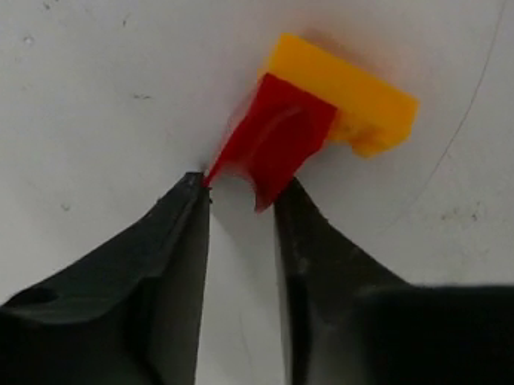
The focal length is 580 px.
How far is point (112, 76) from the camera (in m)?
0.137
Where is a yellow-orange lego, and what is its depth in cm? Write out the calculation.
Location: (373, 122)
Edges: (268, 63), (406, 136)
Span in the image = sqrt((406 - 268)^2 + (136 - 63)^2) = 156 px
Real span: about 3.3 cm
Distance from the camera = focal length * real span / span in the image = 580 * 3.3 / 156 = 12.3 cm
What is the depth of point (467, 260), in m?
0.156
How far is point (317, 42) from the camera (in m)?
0.127
